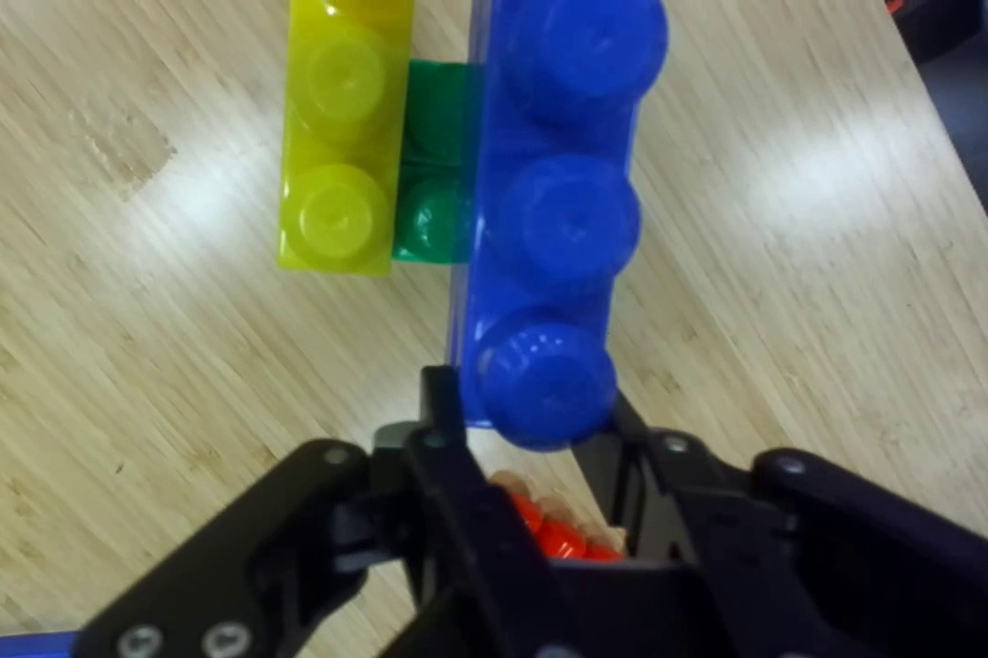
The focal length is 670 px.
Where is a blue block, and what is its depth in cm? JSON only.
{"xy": [567, 53], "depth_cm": 11.7}
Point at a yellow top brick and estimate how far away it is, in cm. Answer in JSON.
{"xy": [348, 33], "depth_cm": 15.8}
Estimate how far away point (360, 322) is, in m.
0.362
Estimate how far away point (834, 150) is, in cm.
35.8
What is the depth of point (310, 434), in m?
0.377
